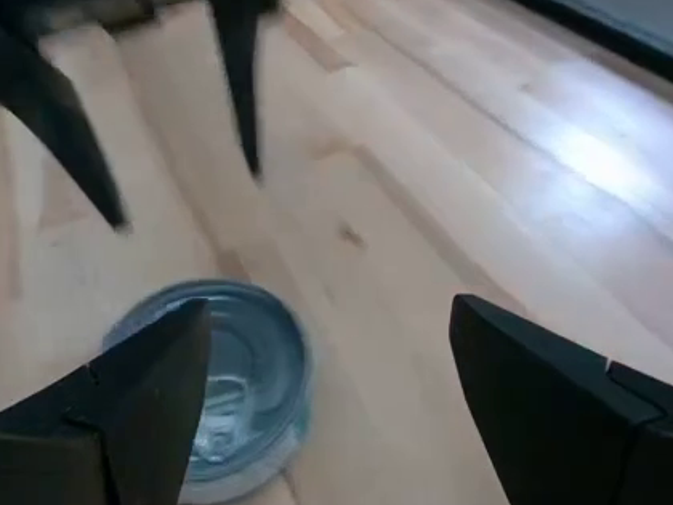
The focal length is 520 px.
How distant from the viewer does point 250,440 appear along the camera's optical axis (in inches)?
7.28

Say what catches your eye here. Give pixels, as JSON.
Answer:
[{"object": "can", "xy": [215, 385]}]

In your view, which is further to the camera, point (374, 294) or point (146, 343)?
point (374, 294)

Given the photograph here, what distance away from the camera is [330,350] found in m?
0.242

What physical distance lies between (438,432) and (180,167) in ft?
0.730

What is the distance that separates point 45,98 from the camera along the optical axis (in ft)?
0.565

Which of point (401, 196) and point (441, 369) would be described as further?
point (401, 196)

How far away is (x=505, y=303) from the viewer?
26.0 cm

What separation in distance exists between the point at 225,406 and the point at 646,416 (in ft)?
0.510

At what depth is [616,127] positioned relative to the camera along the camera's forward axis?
356mm

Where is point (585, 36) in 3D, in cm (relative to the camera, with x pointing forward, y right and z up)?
(43.8, 20.2, 17.7)

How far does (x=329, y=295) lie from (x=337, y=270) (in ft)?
0.057

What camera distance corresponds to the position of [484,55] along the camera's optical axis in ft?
1.394

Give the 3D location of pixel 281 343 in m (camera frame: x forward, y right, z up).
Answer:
(0.208, -0.022, -0.036)

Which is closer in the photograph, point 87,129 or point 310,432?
point 87,129

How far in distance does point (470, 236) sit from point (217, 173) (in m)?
0.158

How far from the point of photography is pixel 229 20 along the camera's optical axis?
0.178 metres

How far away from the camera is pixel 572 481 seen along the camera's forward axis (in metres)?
0.073
